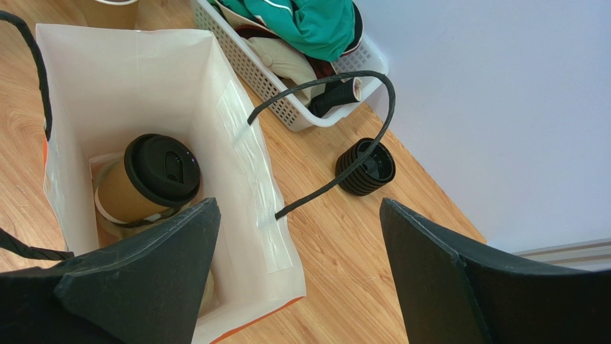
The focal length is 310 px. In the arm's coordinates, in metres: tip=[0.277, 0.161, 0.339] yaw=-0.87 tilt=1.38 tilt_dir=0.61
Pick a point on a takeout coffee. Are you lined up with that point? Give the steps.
Takeout coffee: pixel (149, 184)
Spot straight below the gripper: (190, 284)
Offset right in the picture ≈ -0.074 m
Offset up in the picture ≈ 0.078 m
Picture right, in the arm's axes = (cos(yaw), sin(yaw)) = (cos(-0.87), sin(-0.87)) = (0.645, -0.764)
Picture up, in the arm's axes = (-sin(yaw), cos(yaw)) = (0.764, 0.645)
Move = offset right × picture right + offset up × picture up = -0.074 × (0.645, -0.764) + 0.078 × (0.764, 0.645) = (0.012, 0.107) m
Goal = tip + move = (0.277, 0.161) + (0.012, 0.107) = (0.289, 0.268) m
Length of the move = √(0.012² + 0.107²) = 0.108 m
Lined up (within 0.02 m)? 0.108 ≥ 0.02, so no
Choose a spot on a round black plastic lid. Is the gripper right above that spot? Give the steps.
Round black plastic lid: pixel (162, 167)
Spot straight below the gripper: (190, 284)
Offset right in the picture ≈ -0.066 m
Offset up in the picture ≈ 0.099 m
Picture right, in the arm's axes = (cos(yaw), sin(yaw)) = (cos(-0.87), sin(-0.87)) = (0.645, -0.764)
Picture up, in the arm's axes = (-sin(yaw), cos(yaw)) = (0.764, 0.645)
Move = offset right × picture right + offset up × picture up = -0.066 × (0.645, -0.764) + 0.099 × (0.764, 0.645) = (0.033, 0.114) m
Goal = tip + move = (0.277, 0.161) + (0.033, 0.114) = (0.310, 0.275) m
Length of the move = √(0.033² + 0.114²) = 0.119 m
Lined up (within 0.02 m)? 0.119 ≥ 0.02, so no
